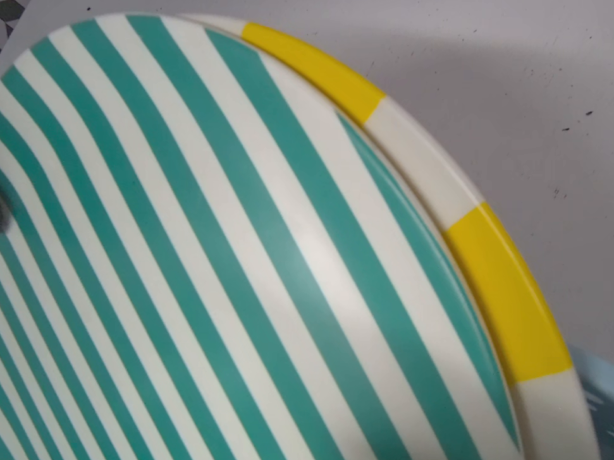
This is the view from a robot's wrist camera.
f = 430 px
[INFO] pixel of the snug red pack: Not visible
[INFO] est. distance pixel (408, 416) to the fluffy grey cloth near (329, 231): Not in this picture
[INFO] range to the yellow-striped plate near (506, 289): 8.6 centimetres
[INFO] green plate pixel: (227, 323)
